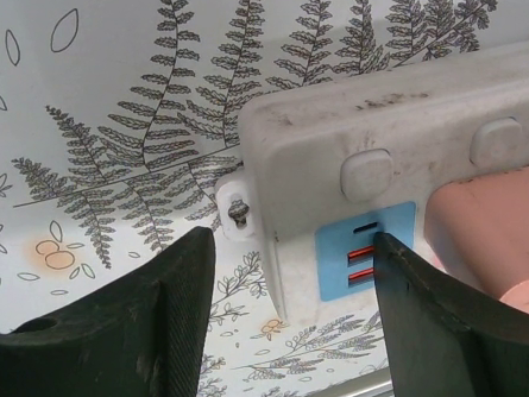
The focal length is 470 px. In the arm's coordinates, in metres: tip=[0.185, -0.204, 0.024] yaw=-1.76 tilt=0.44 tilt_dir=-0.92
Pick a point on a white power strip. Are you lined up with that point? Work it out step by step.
White power strip: at (423, 126)
Spot straight below the gripper: (291, 239)
Offset right in the image ~ 0.034 m
Offset up in the image ~ 0.039 m
Image right, in the arm's axes = (cos(yaw), sin(yaw)) = (cos(-1.76), sin(-1.76)) = (-0.188, -0.982)
Image up, in the arm's axes = (-sin(yaw), cos(yaw)) = (0.982, -0.188)
Move = offset right * image right + offset up * image up = 0.034 * (-0.188, -0.982) + 0.039 * (0.982, -0.188) = (0.032, -0.041) m
New position = tip + move = (0.185, -0.204) + (0.032, -0.041) = (0.217, -0.245) m
Length of the move = sqrt(0.032**2 + (-0.041)**2) = 0.052 m
Lined up (within 0.02 m)? 0.052 >= 0.02, so no
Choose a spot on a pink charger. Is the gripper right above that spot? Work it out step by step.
Pink charger: at (510, 229)
Spot straight below the gripper: (291, 239)
Offset right in the image ~ 0.051 m
Offset up in the image ~ 0.016 m
Image right, in the arm's axes = (cos(yaw), sin(yaw)) = (cos(-1.76), sin(-1.76)) = (-0.188, -0.982)
Image up, in the arm's axes = (-sin(yaw), cos(yaw)) = (0.982, -0.188)
Move = offset right * image right + offset up * image up = 0.051 * (-0.188, -0.982) + 0.016 * (0.982, -0.188) = (0.006, -0.053) m
New position = tip + move = (0.185, -0.204) + (0.006, -0.053) = (0.191, -0.257) m
Length of the move = sqrt(0.006**2 + (-0.053)**2) = 0.053 m
Lined up (within 0.02 m)? 0.053 >= 0.02, so no
